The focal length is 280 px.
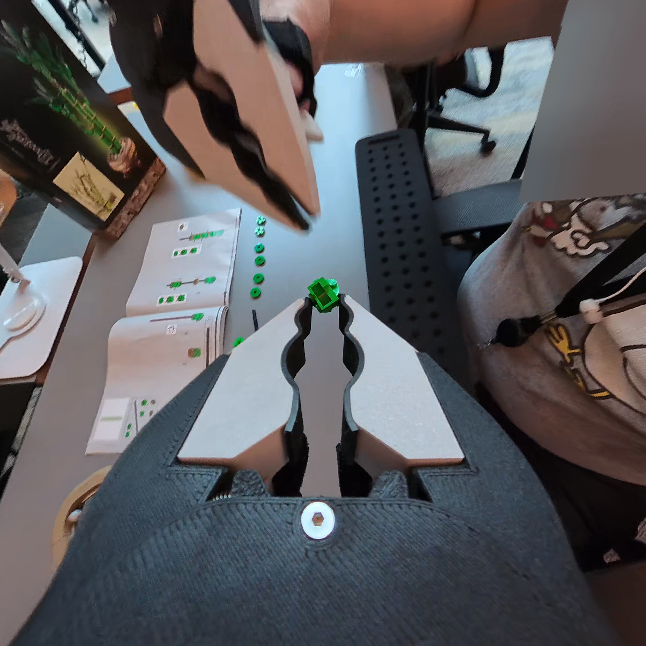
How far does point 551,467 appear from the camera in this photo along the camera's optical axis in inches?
13.71

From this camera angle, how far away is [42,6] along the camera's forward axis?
10.432 ft

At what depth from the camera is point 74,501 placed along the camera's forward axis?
29.2 centimetres

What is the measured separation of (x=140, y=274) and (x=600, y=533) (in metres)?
0.731

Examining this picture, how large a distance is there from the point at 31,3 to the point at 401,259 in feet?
1.931

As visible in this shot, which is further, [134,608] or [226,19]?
[226,19]

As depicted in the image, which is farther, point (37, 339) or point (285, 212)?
point (37, 339)

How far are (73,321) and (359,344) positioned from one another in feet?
1.854

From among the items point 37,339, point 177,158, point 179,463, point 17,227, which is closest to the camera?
point 179,463

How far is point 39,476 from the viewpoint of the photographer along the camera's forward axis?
37.2cm

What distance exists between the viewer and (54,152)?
424 millimetres

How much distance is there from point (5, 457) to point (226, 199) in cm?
50.3

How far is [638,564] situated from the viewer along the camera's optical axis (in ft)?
0.929

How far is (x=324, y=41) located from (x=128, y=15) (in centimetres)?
11.8

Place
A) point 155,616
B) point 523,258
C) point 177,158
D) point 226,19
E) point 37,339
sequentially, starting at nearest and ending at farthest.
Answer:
point 155,616, point 226,19, point 177,158, point 523,258, point 37,339

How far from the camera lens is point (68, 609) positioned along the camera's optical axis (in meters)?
0.044

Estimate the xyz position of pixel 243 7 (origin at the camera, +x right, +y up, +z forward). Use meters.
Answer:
(-0.030, 0.121, 0.109)

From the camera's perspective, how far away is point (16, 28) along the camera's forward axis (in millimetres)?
368

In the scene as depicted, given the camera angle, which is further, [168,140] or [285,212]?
[168,140]

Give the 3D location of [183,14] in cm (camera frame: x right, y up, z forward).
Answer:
(-6.3, 13.9, 12.8)

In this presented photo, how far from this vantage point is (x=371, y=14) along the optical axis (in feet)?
0.775

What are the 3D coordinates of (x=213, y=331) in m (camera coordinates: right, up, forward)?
(-0.151, -0.011, 0.390)

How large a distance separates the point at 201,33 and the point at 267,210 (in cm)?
7.6
